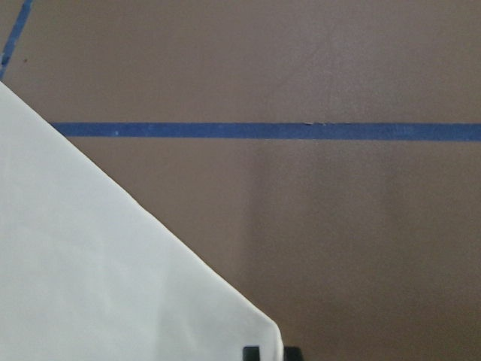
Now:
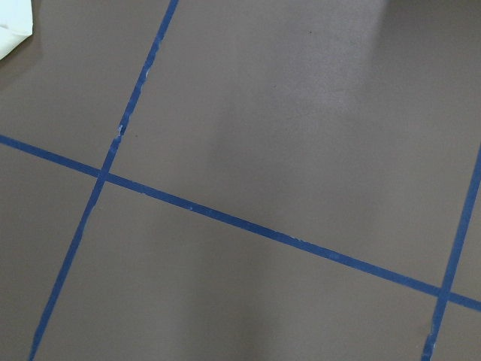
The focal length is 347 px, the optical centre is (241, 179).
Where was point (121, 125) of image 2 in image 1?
[3, 55]
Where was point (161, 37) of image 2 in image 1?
out of view
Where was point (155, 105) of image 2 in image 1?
[51, 16]
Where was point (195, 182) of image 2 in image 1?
[120, 92]
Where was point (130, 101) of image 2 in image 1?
[16, 23]
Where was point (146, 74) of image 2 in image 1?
out of view
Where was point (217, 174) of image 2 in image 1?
[154, 71]
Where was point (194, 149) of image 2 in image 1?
[112, 49]
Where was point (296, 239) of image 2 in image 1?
[317, 126]
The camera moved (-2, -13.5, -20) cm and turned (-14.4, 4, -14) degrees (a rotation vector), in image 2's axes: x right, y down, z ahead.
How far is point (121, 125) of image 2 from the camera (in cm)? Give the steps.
Same point in image 1: (3, 55)
Lens distortion: small
With the camera's turn undone = (3, 55) rotated by (14.4, -4, 14) degrees = (-21, -140)
Parallax in y = -140 − 125 = -265 px
Pixels from centre = -140 − 179 = -319 px
Depth = (focal length × move down − pixels from centre × move ahead) ÷ parallax = (347 × (-13.5) − (-319) × (-20)) ÷ (-265) = (-4684.5 − 6380) ÷ (-265) = -11064.5 ÷ (-265) = 41.8 cm
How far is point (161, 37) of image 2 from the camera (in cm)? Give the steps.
Same point in image 1: out of view, so can't triangulate
Estimated depth ≈ 42.9 cm
